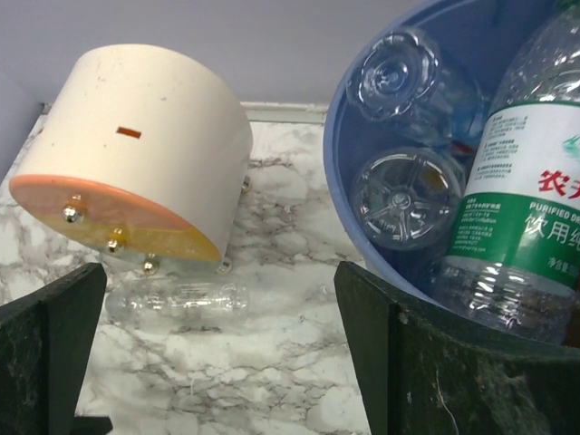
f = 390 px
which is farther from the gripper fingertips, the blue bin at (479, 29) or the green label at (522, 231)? blue bin
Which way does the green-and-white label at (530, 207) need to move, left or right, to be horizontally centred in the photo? left
